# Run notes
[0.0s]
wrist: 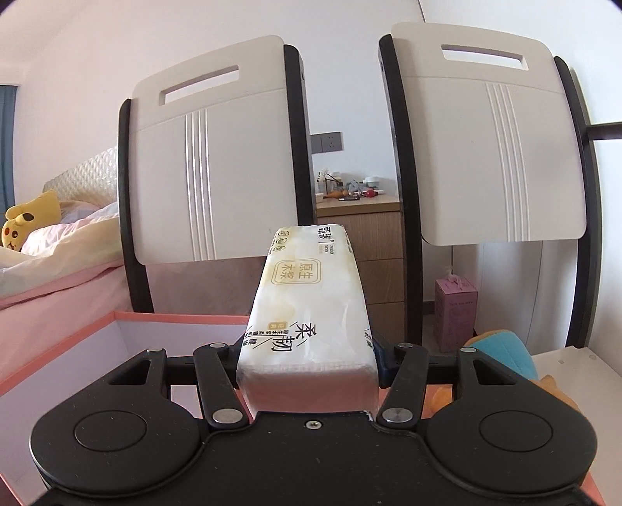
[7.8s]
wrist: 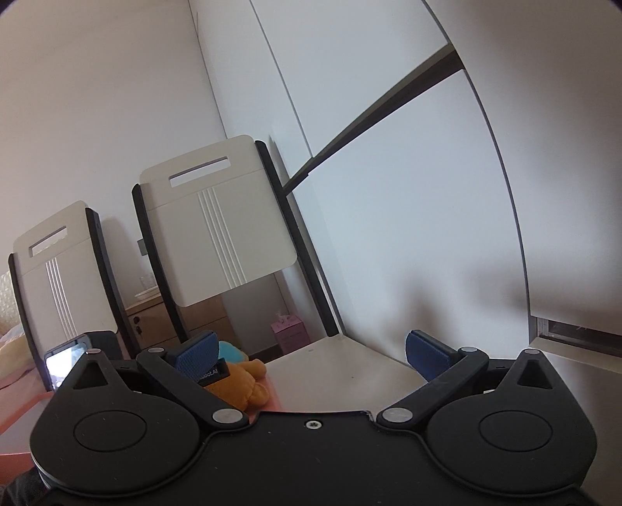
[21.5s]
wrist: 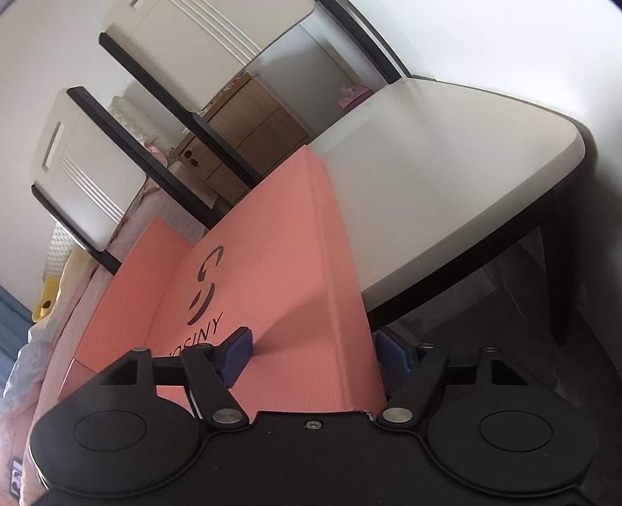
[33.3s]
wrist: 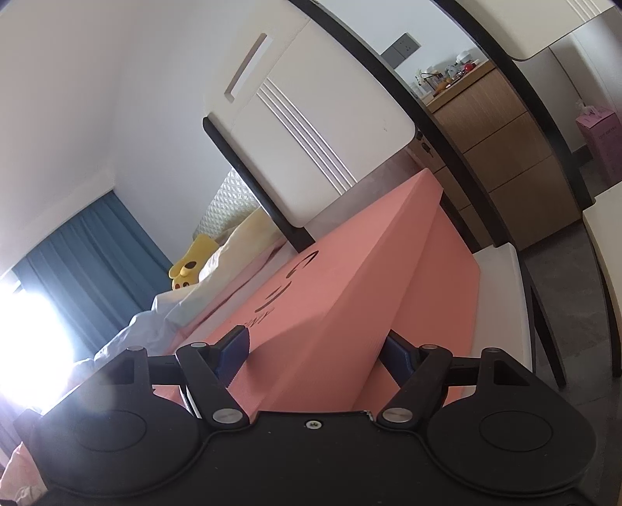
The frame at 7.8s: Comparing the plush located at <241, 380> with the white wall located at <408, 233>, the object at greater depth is the plush.
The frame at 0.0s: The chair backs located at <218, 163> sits 367 millimetres from the camera.
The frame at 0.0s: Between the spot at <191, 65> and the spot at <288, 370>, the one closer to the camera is the spot at <288, 370>.
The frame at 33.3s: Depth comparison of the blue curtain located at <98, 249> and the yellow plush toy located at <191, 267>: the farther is the blue curtain.
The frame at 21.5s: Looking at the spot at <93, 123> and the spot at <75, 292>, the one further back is the spot at <75, 292>.
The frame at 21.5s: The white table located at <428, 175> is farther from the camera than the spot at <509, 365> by 123 millimetres.
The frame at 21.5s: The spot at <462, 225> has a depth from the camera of 148 millimetres.
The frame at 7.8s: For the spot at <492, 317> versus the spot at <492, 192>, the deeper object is the spot at <492, 317>.
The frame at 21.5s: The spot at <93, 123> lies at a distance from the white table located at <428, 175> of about 602 millimetres.
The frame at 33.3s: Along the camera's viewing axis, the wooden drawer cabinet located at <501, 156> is 631 millimetres out.
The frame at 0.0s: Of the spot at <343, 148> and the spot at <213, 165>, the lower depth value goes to the spot at <213, 165>.
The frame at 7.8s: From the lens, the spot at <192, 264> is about 565 millimetres away.
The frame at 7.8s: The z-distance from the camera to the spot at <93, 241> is 507 millimetres.
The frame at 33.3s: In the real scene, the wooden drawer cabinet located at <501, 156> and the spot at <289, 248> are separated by 617 millimetres, point to point.
